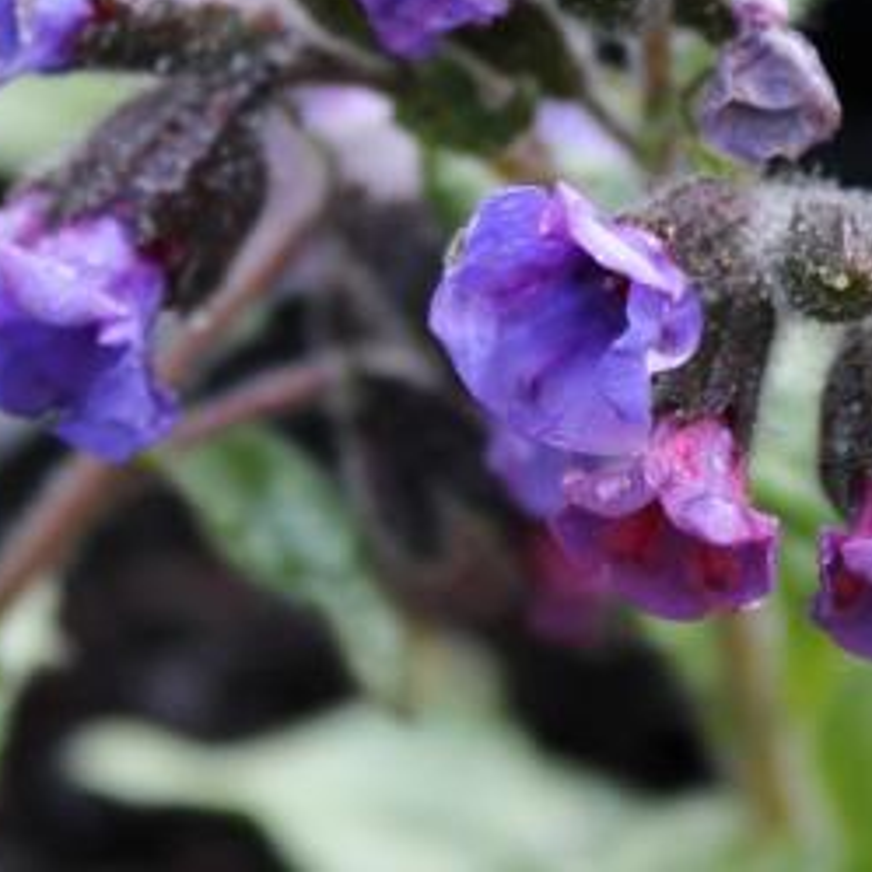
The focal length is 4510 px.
Range to the funnel-shaped flower at (562, 320)?
228 mm.

Give me the range from the camera to the pulmonaria plant at (565, 267).
229 mm.

Where along the depth axis is pixel (211, 586), counting from the camera?
390 mm.

How far does the camera sit from pixel (569, 246)?
228 mm.

How far is pixel (744, 50) from where the picture was taken?
244 mm.

Where along the depth axis is pixel (407, 365), counting from the camera?
285 mm.

